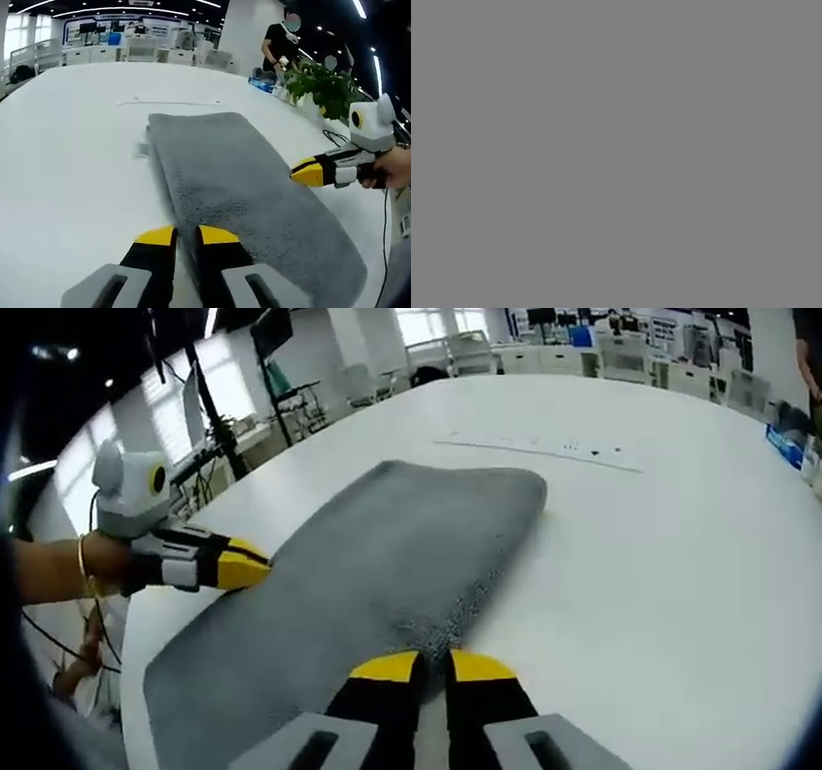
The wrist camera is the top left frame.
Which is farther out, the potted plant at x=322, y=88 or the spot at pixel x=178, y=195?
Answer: the potted plant at x=322, y=88
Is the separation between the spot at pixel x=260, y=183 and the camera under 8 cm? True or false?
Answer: false
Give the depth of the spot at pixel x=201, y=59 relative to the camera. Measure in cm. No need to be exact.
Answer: about 239 cm
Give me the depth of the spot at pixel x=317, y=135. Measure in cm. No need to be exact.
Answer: about 48 cm
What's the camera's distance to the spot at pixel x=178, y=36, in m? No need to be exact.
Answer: about 2.71 m
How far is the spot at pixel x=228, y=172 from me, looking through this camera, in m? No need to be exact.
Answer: about 0.17 m
